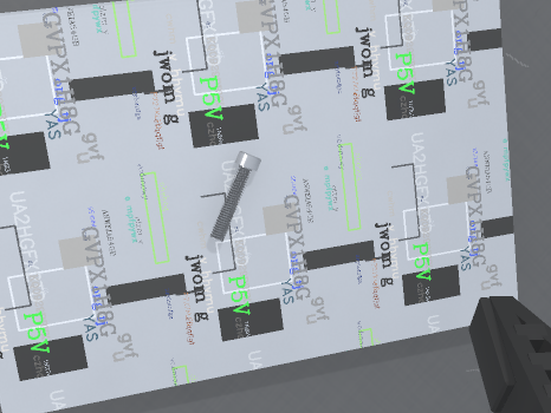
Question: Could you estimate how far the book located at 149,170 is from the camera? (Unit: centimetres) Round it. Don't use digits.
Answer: twenty centimetres

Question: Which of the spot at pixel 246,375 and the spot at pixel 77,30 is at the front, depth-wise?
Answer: the spot at pixel 77,30

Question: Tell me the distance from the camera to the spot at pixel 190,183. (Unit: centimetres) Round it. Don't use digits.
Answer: twenty-one centimetres

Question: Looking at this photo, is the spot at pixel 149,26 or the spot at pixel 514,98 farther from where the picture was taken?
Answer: the spot at pixel 514,98

